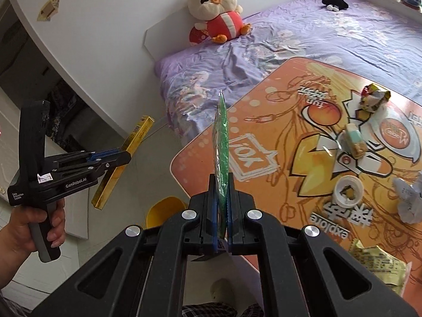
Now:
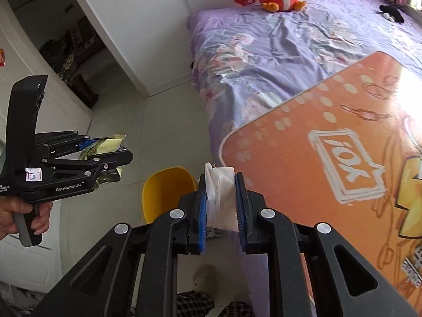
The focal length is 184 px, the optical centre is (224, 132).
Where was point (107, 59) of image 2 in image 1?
[91, 116]
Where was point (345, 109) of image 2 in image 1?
[247, 120]
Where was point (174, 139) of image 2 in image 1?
[167, 177]
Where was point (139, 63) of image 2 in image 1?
[121, 116]
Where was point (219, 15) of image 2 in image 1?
[179, 59]
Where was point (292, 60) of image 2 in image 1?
[242, 84]
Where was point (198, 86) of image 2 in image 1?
[172, 127]
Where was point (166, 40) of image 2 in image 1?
[139, 91]
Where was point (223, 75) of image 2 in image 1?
[188, 113]
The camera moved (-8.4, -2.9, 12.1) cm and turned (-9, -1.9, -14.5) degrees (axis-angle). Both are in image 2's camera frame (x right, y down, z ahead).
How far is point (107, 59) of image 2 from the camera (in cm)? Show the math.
In image 1: (91, 116)
Lens distortion: too large to triangulate
Depth by eye ~ 258.6 cm
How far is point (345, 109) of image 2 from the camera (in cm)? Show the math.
In image 1: (247, 120)
Lens distortion: too large to triangulate
Depth by eye ~ 18.1 cm
